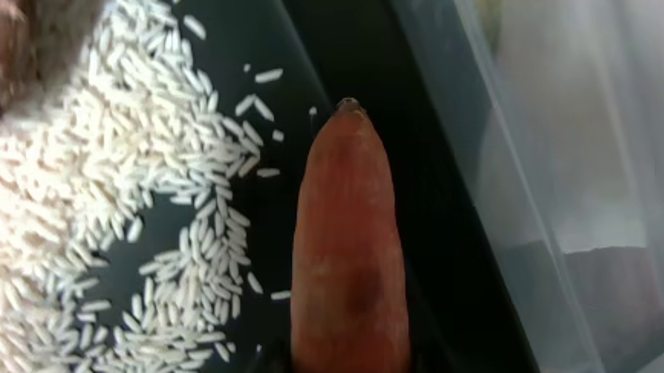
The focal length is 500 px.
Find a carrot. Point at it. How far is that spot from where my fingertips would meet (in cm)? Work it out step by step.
Where the fingertips would meet: at (354, 364), depth ≈ 9.5 cm
Carrot: at (351, 343), depth ≈ 8.3 cm
Forward = object depth − fingertip depth = 8.3 − 9.5 = -1.2 cm
Right of the fingertips ≈ 0.0 cm
Down from the fingertips ≈ -0.8 cm
Distance = √(forward² + right² + down²) = √((-1.2)² + 0.0² + (-0.8)²) = 1.4 cm
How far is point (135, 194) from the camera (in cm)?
12.2
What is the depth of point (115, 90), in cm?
11.5
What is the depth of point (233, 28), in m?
0.121
